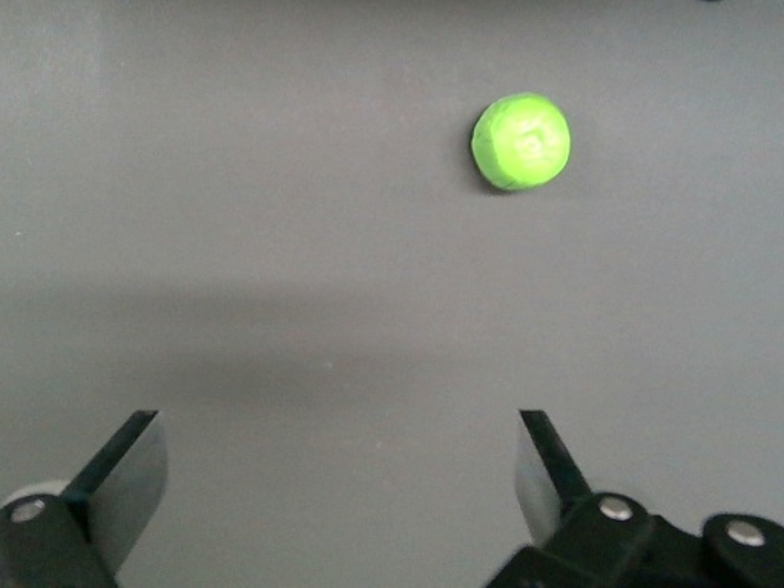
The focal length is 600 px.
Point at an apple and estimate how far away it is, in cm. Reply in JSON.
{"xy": [522, 143], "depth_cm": 43.0}
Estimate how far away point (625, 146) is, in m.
0.495
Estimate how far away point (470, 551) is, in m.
0.541
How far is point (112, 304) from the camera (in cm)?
51.2
